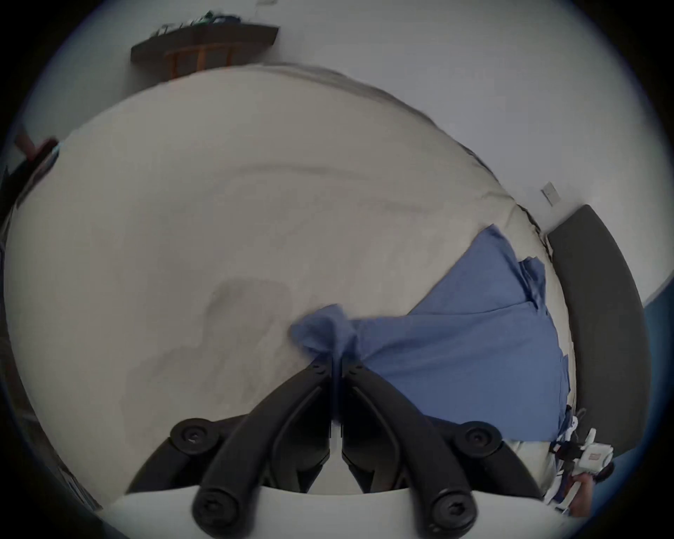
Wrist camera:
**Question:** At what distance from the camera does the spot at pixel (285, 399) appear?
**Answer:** About 6.8 cm

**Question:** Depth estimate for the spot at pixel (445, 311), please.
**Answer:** About 17.0 cm

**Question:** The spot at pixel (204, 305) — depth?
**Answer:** About 10.5 cm

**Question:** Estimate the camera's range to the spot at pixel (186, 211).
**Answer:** About 12.3 cm

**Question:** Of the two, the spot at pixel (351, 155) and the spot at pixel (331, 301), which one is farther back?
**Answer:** The spot at pixel (351, 155)

